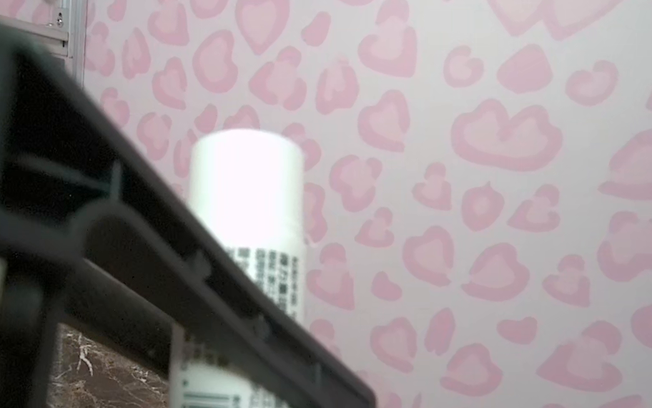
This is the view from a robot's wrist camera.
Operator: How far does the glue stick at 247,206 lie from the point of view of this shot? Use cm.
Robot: 8.6 cm
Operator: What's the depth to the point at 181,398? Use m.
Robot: 0.074 m
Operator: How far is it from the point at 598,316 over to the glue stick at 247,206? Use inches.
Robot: 22.1 in
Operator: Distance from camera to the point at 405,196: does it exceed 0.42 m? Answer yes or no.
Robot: Yes
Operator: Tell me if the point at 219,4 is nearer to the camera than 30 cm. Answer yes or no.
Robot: No
